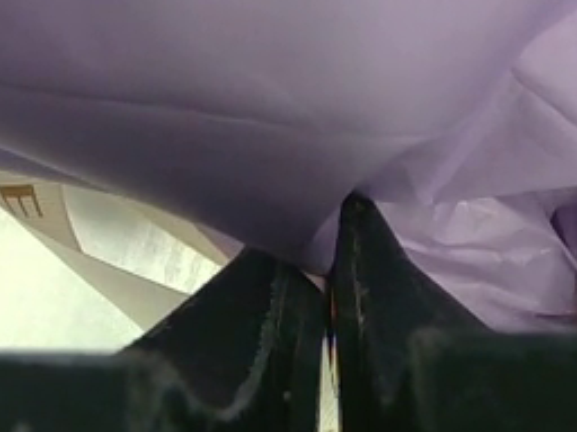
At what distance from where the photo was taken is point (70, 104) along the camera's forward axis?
14.5 centimetres

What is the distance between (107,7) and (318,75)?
0.04m

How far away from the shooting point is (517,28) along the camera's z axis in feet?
0.53

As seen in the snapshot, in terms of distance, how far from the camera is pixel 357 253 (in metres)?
0.11

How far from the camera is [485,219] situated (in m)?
0.18

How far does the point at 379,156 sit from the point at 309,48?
0.02m

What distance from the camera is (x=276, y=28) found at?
0.495 ft

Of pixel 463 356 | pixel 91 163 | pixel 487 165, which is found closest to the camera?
pixel 463 356

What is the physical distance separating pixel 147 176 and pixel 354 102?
0.04 metres

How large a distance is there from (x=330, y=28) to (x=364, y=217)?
43mm

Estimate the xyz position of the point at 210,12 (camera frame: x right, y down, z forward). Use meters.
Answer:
(-0.013, -0.035, 0.148)

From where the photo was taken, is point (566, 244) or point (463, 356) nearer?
point (463, 356)

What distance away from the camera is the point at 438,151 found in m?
0.16

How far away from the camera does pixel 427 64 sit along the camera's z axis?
157 mm

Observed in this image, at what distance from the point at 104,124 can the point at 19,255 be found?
0.154 feet

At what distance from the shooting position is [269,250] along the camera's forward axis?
0.368ft

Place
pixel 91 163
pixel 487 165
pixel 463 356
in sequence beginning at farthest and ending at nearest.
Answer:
1. pixel 487 165
2. pixel 91 163
3. pixel 463 356

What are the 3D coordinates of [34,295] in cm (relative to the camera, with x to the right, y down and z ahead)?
(-5.0, 1.5, 18.4)

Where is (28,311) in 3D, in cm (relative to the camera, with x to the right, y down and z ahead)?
(-5.2, 1.9, 18.4)

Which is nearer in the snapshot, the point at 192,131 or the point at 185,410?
the point at 185,410

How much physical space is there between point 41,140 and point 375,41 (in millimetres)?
59

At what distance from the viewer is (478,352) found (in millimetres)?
35

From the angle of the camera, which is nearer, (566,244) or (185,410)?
(185,410)
